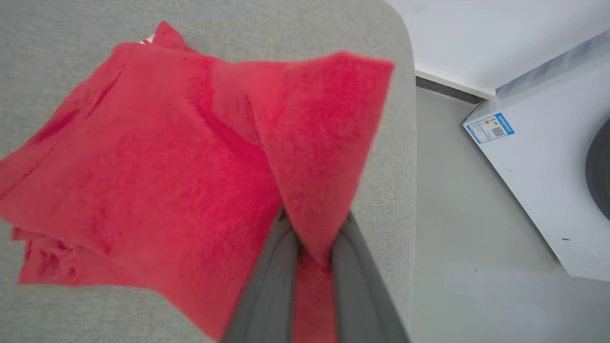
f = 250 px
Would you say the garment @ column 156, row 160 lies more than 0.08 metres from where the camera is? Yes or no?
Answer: Yes.
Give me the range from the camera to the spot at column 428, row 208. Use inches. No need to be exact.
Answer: 27 inches.
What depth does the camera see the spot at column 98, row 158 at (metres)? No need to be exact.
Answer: 0.16 metres.
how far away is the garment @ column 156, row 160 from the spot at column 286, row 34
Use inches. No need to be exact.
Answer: 7 inches.
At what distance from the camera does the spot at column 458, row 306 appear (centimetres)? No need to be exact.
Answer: 66 centimetres.
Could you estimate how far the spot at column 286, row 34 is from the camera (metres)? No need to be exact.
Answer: 0.24 metres.
